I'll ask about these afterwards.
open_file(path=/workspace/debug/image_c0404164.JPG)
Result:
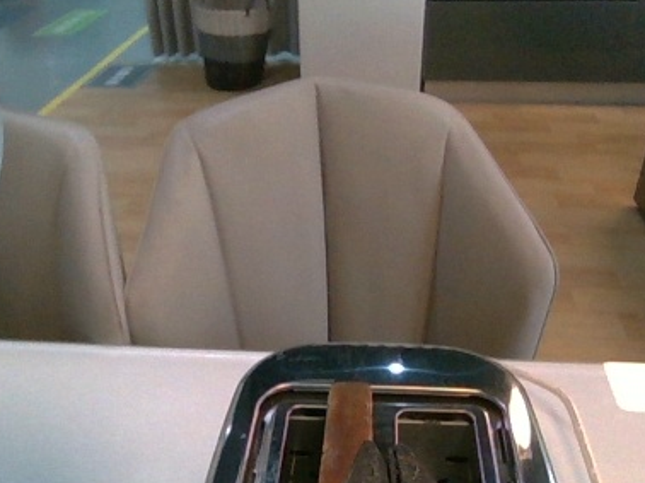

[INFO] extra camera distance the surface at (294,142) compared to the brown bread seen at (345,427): 55.0cm
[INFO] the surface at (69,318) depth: 74.8cm
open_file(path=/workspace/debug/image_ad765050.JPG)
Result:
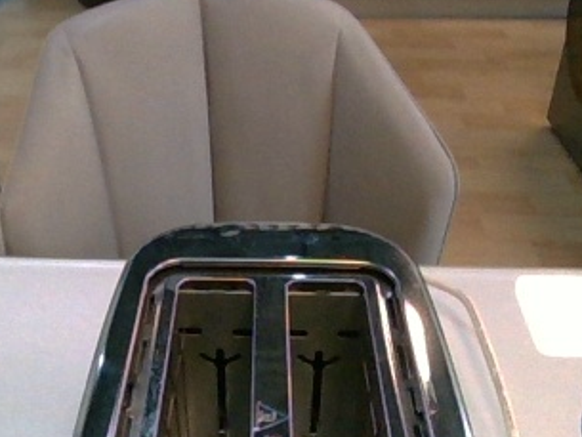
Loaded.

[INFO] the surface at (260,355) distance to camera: 32.4cm
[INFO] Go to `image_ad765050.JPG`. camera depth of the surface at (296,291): 37.2cm
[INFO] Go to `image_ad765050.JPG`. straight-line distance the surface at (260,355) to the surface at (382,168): 57.1cm
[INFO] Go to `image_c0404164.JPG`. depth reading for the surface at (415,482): 8.5cm
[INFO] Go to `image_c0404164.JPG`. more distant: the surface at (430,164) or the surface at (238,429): The surface at (430,164)
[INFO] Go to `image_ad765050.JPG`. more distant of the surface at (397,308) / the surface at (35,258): The surface at (35,258)
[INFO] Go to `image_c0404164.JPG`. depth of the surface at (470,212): 81.7cm
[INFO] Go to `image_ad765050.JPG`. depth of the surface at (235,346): 38.6cm
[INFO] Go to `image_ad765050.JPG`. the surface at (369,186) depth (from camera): 88.3cm
